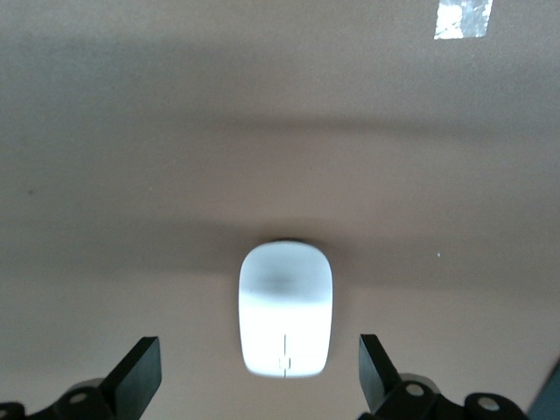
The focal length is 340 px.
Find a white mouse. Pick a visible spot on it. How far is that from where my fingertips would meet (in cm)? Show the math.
Where the fingertips would meet: pixel (261, 342), depth ≈ 16.4 cm
White mouse: pixel (286, 276), depth ≈ 20.5 cm
Ahead = object depth - fingertip depth = 20.5 - 16.4 = 4.1 cm
Right of the fingertips ≈ 1.3 cm
Down from the fingertips ≈ -2.5 cm
Straight-line distance = √(ahead² + right² + down²) = √(4.1² + 1.3² + (-2.5)²) = 5.0 cm
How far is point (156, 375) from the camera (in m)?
0.145
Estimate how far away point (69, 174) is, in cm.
19.5
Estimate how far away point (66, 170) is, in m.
0.193
